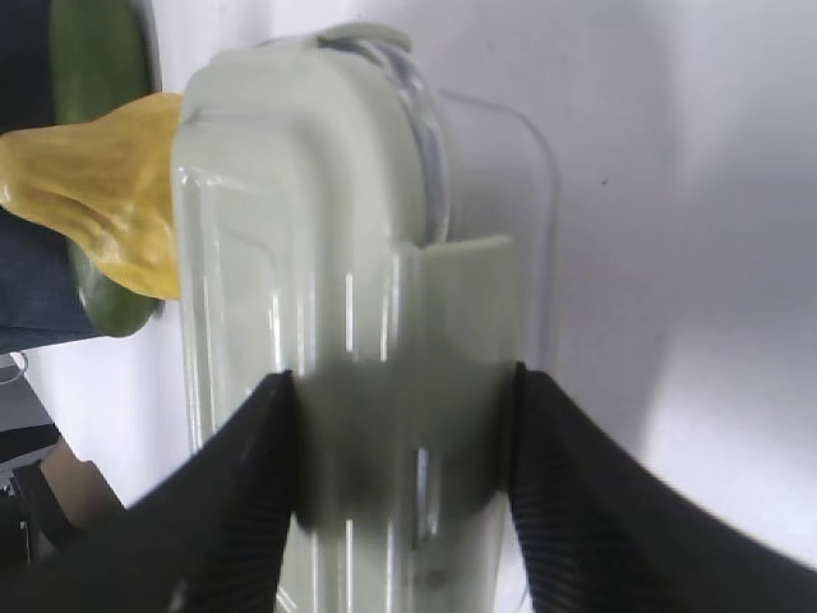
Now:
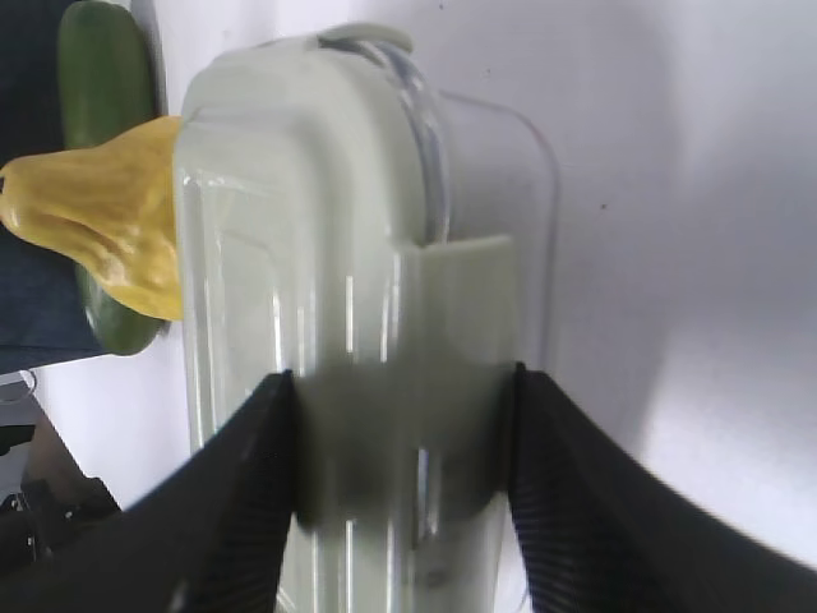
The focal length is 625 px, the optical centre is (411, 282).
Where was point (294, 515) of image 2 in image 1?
on the gripper
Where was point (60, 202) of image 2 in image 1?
[53, 177]
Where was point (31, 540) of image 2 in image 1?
[23, 525]
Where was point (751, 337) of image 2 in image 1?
[752, 315]
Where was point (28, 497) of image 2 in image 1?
[20, 481]
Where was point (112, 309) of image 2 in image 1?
[106, 289]
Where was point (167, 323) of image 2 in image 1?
[161, 303]
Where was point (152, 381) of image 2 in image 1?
[145, 363]
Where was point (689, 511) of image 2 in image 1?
on the gripper
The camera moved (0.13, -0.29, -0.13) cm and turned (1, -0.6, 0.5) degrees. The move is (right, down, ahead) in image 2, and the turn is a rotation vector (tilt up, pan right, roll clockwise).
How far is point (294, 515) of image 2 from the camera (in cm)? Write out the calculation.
Same point in image 1: it moves with the camera, so can't triangulate
Depth by eye ≈ 11.4 cm
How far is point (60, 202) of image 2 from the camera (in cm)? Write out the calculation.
Same point in image 1: (53, 177)
Lens distortion: small
With the camera's turn undone = (53, 177) rotated by (-1, 0.6, -0.5) degrees = (62, 192)
Shift in y = 192 - 202 = -10 px
Pixels from centre = 192 - 282 = -90 px
Depth = (focal length × move down - pixels from centre × move ahead) / shift = (625 × (-0.29) - (-90) × (-0.13)) / (-10) = (-181.25 - 11.7) / (-10) = -192.95 / (-10) = 19.3 cm
